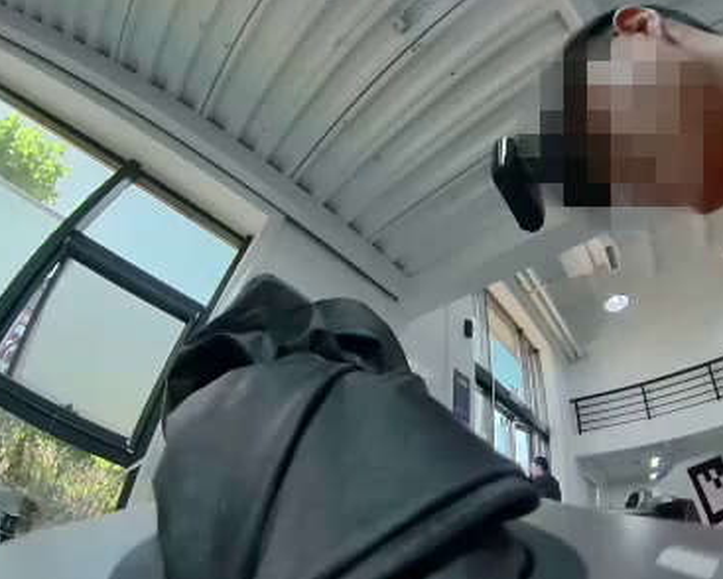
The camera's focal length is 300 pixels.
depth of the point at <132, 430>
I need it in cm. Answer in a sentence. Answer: Seen from the camera, the point at <132, 430> lies at a depth of 112.3 cm.
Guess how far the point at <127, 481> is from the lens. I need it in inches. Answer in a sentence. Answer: In camera coordinates, the point at <127, 481> has a depth of 37.1 in.
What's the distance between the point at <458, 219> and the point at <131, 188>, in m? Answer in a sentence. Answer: A straight line from the point at <458, 219> to the point at <131, 188> would be 2.229 m long.
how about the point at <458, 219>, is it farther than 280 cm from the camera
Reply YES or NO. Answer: NO
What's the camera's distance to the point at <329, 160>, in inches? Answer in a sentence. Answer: The camera sees the point at <329, 160> at a depth of 75.7 in.
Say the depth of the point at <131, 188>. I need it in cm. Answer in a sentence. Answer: From the viewpoint of this photo, the point at <131, 188> is 163.2 cm away.
